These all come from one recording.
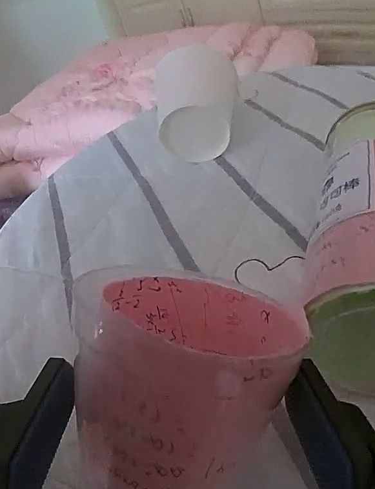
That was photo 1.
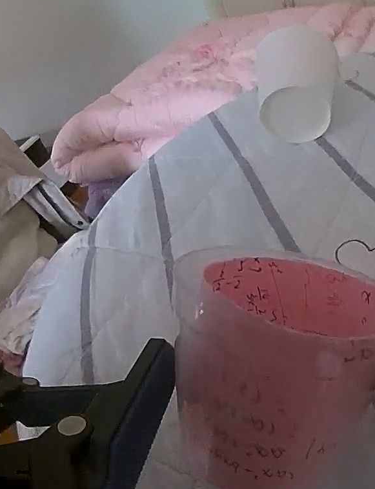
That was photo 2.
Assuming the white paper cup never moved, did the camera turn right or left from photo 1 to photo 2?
left

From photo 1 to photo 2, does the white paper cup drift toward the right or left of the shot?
right

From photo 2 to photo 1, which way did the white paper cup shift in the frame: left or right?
left

